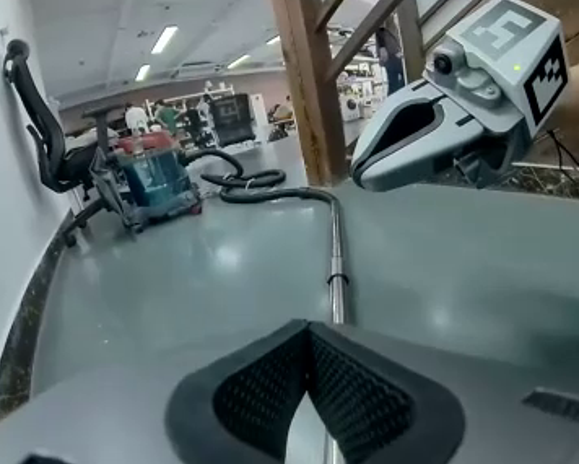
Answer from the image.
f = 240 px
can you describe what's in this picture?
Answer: a wrist camera view of a shiny grey floor with a vacuum cleaner, its hose and metal tube, an office chair, a wooden structure and a second white gripper with square markers on it, with people in a big room behind.
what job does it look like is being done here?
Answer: it looks like the floor is being vacuumed, or the vacuum's tube is being picked up.
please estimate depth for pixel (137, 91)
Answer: 5160 mm
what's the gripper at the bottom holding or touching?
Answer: seems to be the vacuum's metal tube
